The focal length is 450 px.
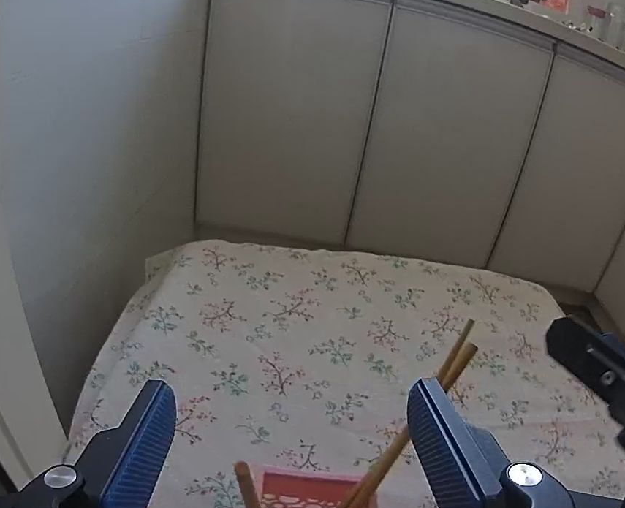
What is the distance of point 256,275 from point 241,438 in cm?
25.6

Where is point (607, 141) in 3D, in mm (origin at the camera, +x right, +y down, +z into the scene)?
(768, -298, 967)

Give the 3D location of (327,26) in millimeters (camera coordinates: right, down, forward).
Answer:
(37, -497, 897)

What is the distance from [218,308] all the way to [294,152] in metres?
0.609

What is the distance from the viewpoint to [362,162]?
105.6 cm

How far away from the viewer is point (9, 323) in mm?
227

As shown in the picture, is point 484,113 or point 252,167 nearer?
point 484,113

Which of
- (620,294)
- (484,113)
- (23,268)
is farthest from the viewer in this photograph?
(620,294)

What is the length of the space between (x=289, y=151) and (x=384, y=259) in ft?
1.604

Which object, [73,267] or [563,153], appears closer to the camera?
[73,267]

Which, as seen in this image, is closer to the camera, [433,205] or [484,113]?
[484,113]

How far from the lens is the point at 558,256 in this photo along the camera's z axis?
114.8 cm

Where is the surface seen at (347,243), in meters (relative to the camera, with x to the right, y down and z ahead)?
(0.091, -0.028, 1.168)

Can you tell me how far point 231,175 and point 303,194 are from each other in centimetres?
18.6

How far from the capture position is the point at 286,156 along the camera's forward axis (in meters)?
1.060

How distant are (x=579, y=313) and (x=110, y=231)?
1.300 meters

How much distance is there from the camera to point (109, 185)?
0.616 m

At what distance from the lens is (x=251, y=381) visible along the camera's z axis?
44.5 cm

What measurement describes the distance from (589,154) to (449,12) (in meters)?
0.513

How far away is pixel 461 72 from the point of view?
3.041 feet

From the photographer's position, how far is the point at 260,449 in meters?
0.375

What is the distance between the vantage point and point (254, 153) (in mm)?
1062

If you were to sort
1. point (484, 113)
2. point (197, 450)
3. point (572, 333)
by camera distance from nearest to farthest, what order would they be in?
point (572, 333) → point (197, 450) → point (484, 113)
